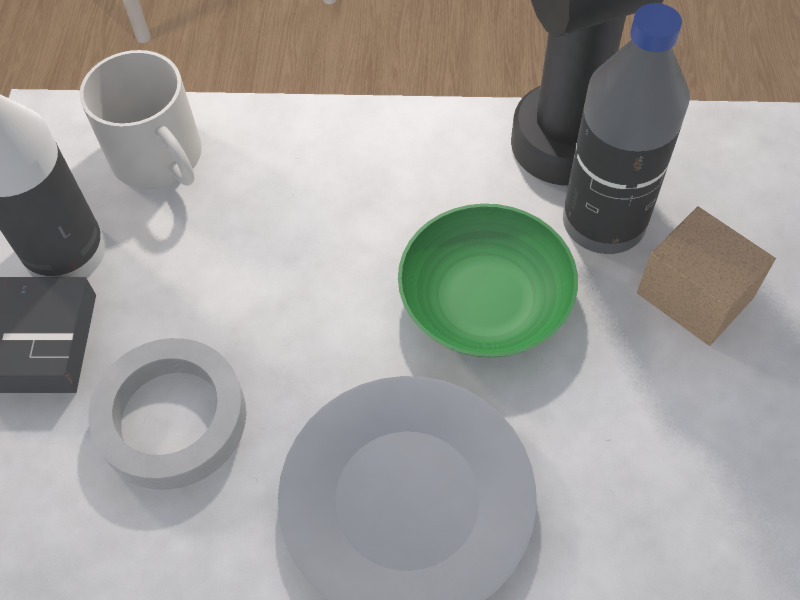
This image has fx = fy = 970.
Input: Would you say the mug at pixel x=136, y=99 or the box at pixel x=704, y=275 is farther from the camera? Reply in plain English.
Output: Probably the mug.
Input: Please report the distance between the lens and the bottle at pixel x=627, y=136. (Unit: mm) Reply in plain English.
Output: It's roughly 660 millimeters from the lens.
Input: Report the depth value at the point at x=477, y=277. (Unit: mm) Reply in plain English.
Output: That's 770 millimeters.
